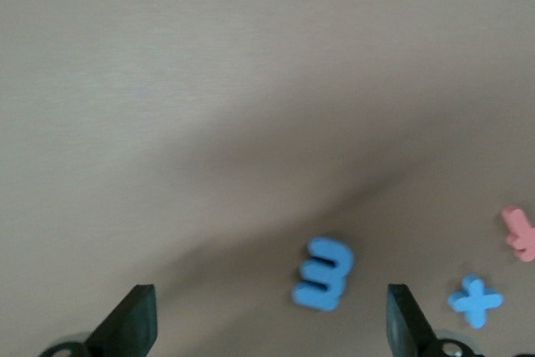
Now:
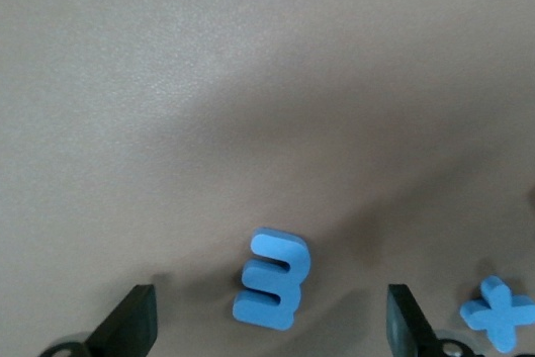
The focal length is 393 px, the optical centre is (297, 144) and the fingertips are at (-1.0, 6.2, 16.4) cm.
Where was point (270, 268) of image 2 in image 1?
[323, 265]
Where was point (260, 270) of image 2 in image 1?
[316, 266]
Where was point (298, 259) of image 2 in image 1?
[342, 259]
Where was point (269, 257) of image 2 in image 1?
[322, 258]
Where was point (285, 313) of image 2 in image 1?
[332, 297]
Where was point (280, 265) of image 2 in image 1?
[329, 263]
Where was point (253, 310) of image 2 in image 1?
[308, 296]
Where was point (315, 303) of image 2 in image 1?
[350, 292]
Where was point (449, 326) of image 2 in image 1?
[441, 311]
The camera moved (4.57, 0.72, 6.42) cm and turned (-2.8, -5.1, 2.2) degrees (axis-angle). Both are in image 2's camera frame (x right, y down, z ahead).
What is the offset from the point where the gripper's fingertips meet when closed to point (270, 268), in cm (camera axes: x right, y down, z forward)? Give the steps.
Match in image 1: (323, 265)
Lens distortion: small
With the camera's turn undone = (323, 265) rotated by (2.8, 5.1, -2.2) degrees = (362, 244)
Shift in x = 362 − 270 = 92 px
Pixels from centre = 362 − 297 = 65 px
Depth = (focal length × move right − pixels from centre × move ahead) / shift = (393 × 4.57 − 65 × 6.42) / 92 = (1796.01 − 417.3) / 92 = 1378.71 / 92 = 15.0 cm
Right of the camera = (x − centre x) × depth / focal length = (270 − 297) × 15.0 / 393 = -1.0 cm
Down from the camera = (y − centre y) × depth / focal length = (268 − 144) × 15.0 / 393 = 4.7 cm
From the fingertips = (right, down, depth) − fingertips = (-1.0, 4.7, 15.0) − (-1.0, 6.2, 16.4) = (0.0, -1.5, -1.4) cm
If I closed now, would that point be between the fingertips? maybe
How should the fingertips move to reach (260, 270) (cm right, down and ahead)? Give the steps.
Match in image 1: (316, 266)
Lens distortion: small
With the camera's turn undone = (316, 266) rotated by (2.8, 5.1, -2.2) degrees = (355, 245)
Shift in x = 355 − 260 = 95 px
Pixels from centre = 355 − 297 = 58 px
Depth = (focal length × move right − pixels from centre × move ahead) / shift = (393 × 4.57 − 58 × 6.42) / 95 = (1796.01 − 372.36) / 95 = 1423.65 / 95 = 15.0 cm
Right of the camera = (x − centre x) × depth / focal length = (260 − 297) × 15.0 / 393 = -1.4 cm
Down from the camera = (y − centre y) × depth / focal length = (270 − 144) × 15.0 / 393 = 4.8 cm
From the fingertips = (right, down, depth) − fingertips = (-1.4, 4.8, 15.0) − (-1.0, 6.2, 16.4) = (-0.4, -1.4, -1.4) cm
If I closed now, would that point be between the fingertips? maybe
